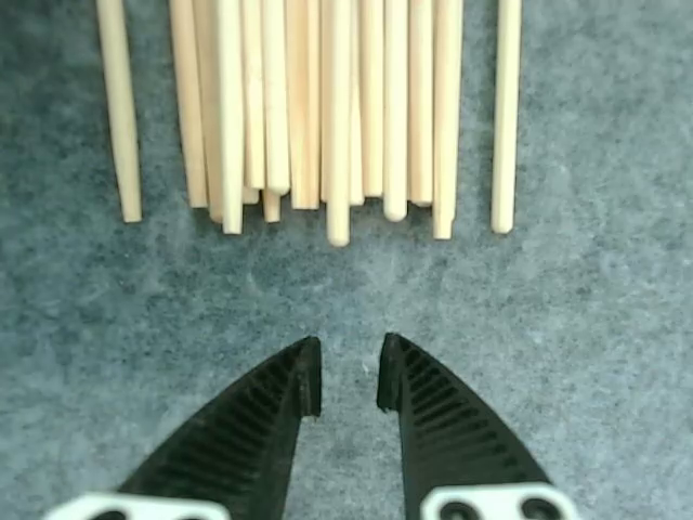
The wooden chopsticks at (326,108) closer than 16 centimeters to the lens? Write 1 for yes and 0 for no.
1

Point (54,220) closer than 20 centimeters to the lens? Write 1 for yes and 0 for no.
1

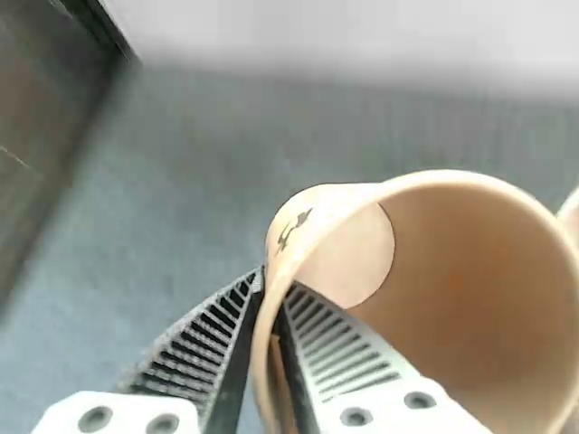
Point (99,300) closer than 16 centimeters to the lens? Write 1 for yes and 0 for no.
0

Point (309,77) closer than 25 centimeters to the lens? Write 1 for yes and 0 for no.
0

